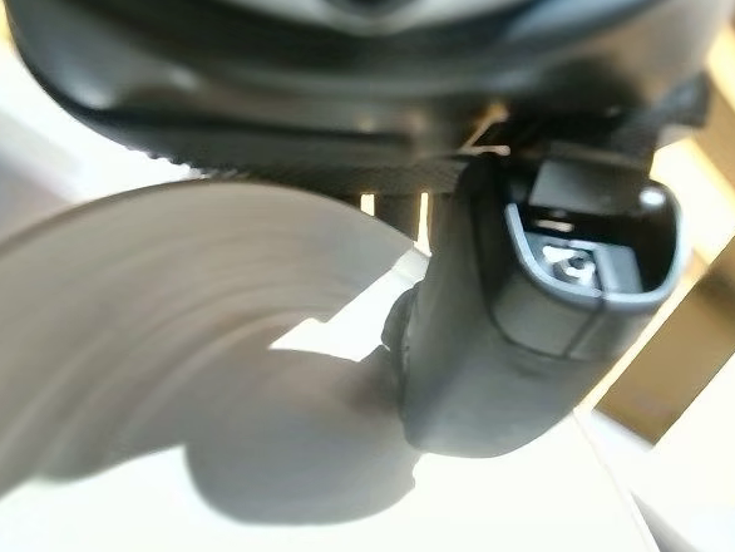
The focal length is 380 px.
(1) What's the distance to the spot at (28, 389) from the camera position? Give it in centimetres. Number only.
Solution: 8.3
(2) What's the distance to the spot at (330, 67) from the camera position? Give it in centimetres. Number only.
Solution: 5.3
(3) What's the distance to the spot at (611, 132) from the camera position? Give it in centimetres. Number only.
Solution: 5.6
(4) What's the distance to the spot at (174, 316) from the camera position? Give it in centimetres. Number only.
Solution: 10.1
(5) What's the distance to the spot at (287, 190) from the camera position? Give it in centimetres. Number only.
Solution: 8.4
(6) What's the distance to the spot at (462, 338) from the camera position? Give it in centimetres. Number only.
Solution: 6.3
